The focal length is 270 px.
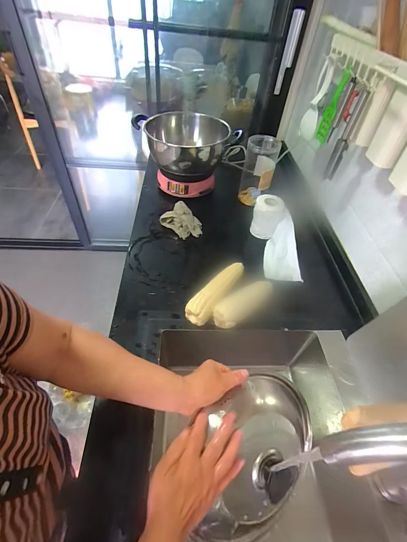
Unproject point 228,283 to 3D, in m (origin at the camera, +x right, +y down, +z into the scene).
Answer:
(0.058, 0.028, 0.618)

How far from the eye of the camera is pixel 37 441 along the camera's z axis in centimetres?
27.6

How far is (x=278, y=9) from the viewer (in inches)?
42.81

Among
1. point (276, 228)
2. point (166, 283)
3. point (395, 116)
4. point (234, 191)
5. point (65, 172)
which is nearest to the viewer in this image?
point (395, 116)

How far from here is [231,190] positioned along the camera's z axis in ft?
3.444

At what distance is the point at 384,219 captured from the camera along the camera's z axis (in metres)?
0.591

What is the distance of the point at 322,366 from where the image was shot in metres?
0.602

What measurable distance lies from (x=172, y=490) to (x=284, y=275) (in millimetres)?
521

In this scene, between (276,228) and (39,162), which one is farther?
(39,162)

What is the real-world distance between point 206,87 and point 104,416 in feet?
6.306

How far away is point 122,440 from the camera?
0.452 m

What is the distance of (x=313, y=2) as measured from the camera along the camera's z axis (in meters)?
0.858

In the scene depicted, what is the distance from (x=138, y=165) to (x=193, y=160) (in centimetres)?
70.9

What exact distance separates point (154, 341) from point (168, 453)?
0.775ft

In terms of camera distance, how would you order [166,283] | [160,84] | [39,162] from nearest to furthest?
[166,283] → [160,84] → [39,162]

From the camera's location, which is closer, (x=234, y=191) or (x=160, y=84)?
(x=234, y=191)

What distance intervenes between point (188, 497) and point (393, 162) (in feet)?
2.088

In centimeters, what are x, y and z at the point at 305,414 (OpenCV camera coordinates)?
(18.4, 25.9, 48.3)

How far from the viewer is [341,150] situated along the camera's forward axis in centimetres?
60.9

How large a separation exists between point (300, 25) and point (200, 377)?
1.166 metres

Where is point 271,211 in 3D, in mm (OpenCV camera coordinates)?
(191, -168, 757)

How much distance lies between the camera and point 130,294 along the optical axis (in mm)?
647
